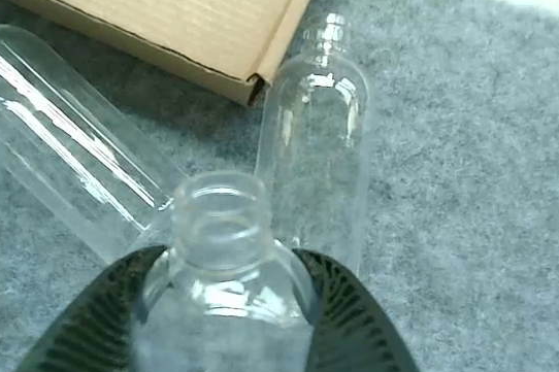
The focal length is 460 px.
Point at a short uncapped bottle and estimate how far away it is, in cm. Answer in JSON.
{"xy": [314, 140], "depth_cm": 19.5}
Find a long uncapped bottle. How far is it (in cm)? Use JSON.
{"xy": [52, 130], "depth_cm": 18.8}
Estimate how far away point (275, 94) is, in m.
0.196
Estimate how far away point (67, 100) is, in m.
0.189
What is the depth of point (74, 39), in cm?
19.2
